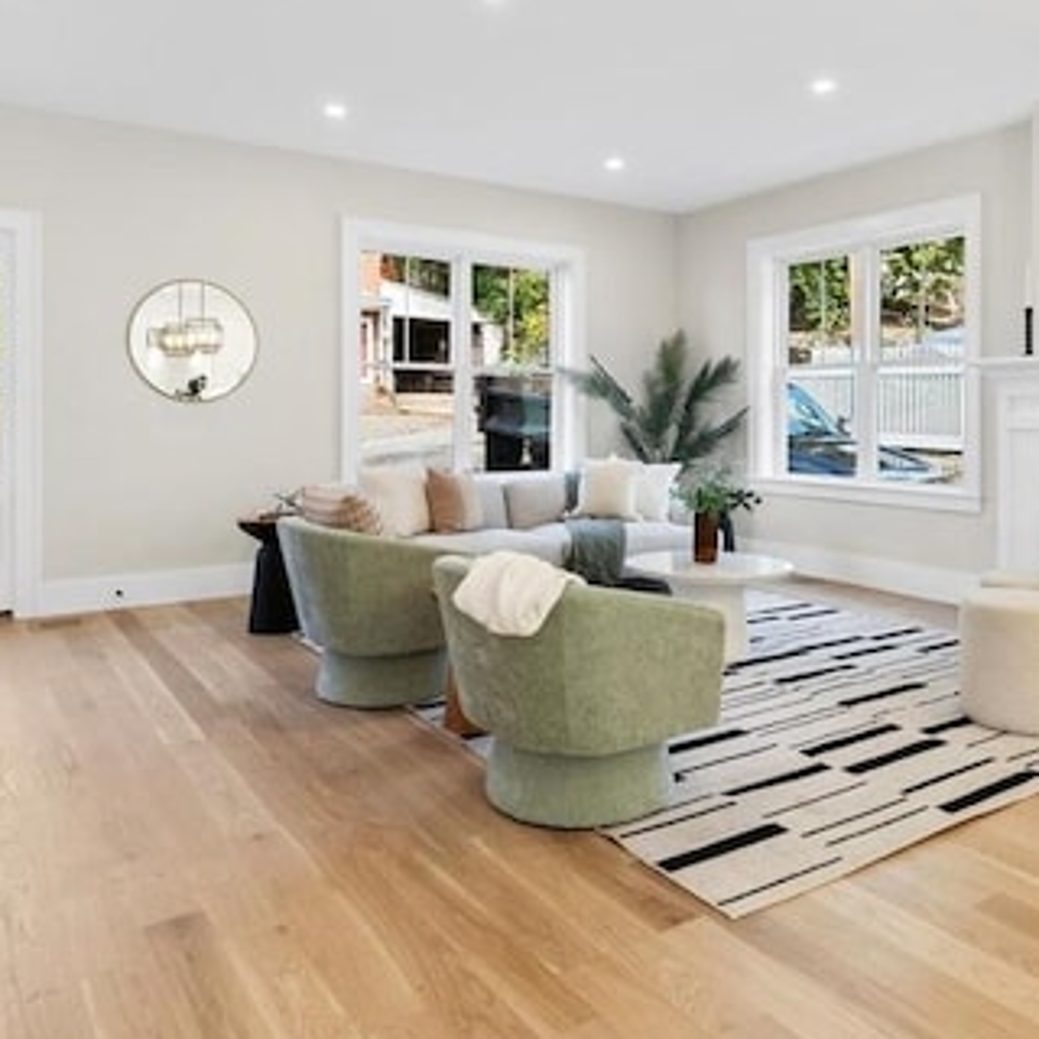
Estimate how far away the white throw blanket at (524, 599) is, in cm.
250.8
